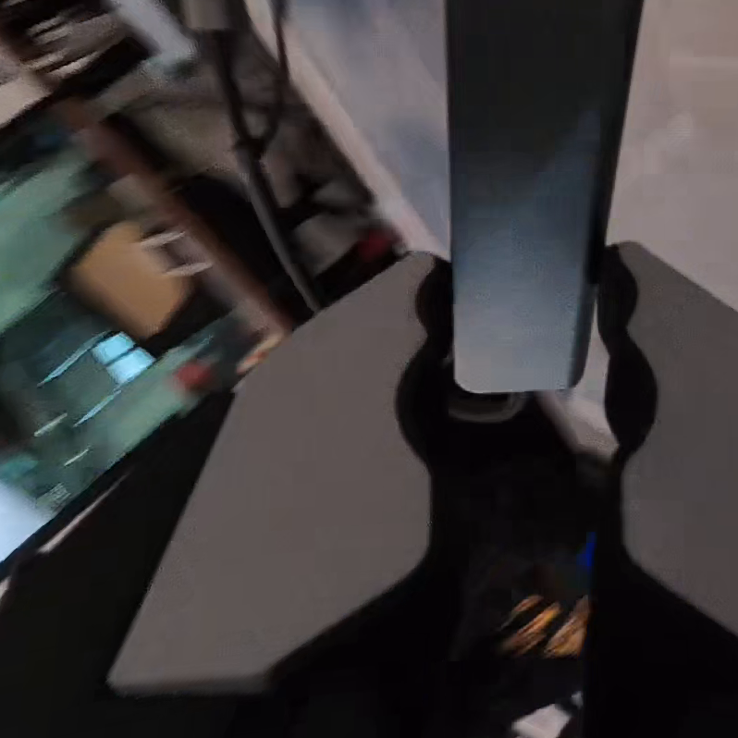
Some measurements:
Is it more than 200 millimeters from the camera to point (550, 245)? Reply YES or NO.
NO
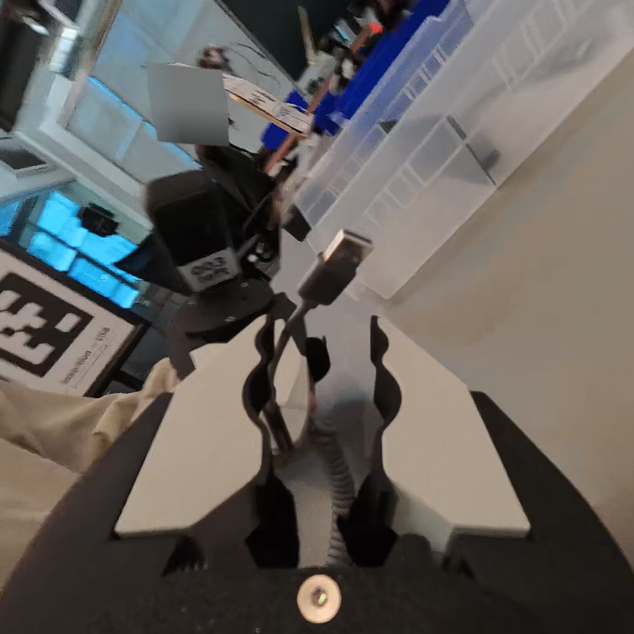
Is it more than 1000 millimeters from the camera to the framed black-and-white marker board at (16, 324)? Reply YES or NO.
NO
